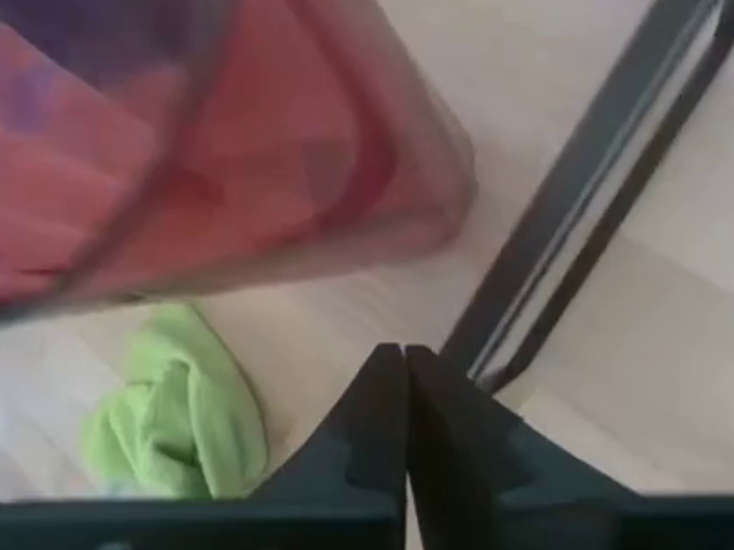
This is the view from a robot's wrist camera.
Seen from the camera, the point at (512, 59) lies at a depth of 34.5 centimeters.
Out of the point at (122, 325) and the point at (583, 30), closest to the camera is the point at (583, 30).
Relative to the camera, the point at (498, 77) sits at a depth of 34.9 centimeters.
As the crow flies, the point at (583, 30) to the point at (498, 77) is 5.2 centimeters.
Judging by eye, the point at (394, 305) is 37.3 centimeters from the camera.
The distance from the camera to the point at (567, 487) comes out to 5.9 centimeters.
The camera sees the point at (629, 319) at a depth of 31.5 centimeters.
